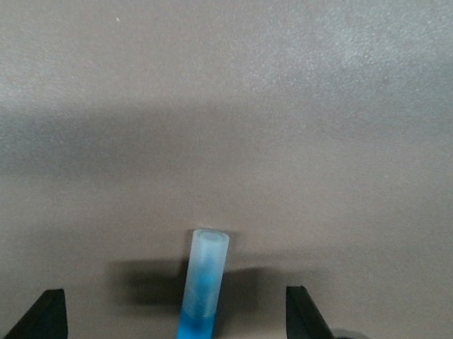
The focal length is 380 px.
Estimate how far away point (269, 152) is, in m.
0.159
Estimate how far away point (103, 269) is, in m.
0.171
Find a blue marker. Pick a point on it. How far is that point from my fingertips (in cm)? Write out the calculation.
Where the fingertips would meet: at (176, 294), depth ≈ 16.4 cm
Blue marker: at (209, 248), depth ≈ 16.0 cm
Ahead = object depth − fingertip depth = 16.0 − 16.4 = -0.4 cm
Right of the fingertips ≈ 1.4 cm
Down from the fingertips ≈ -2.1 cm
Distance = √(ahead² + right² + down²) = √((-0.4)² + 1.4² + (-2.1)²) = 2.6 cm
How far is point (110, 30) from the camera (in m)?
0.153
